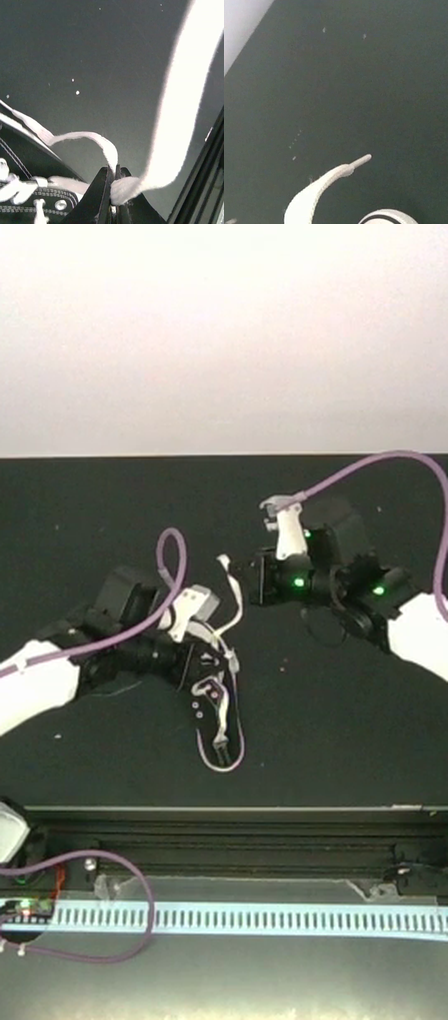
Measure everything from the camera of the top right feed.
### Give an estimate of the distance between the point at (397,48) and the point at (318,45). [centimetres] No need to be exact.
14

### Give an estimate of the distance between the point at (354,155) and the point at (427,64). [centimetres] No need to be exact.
14

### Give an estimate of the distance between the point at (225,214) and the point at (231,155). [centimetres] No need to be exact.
10

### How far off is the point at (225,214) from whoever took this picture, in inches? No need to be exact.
17

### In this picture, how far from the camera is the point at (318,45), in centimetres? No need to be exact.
53

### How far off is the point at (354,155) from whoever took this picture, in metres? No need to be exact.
0.39

